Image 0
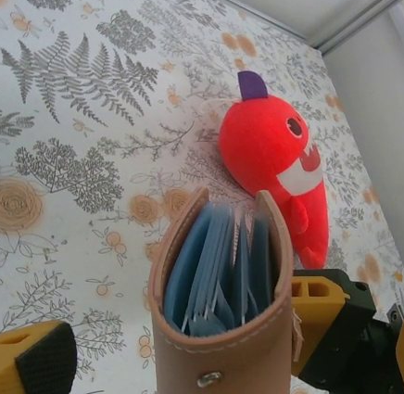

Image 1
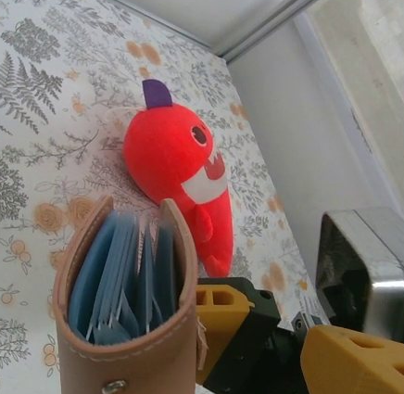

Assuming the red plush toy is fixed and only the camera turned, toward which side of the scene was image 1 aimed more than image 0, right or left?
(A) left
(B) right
B
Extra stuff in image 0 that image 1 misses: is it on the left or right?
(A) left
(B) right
A
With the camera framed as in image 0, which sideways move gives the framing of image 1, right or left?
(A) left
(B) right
B
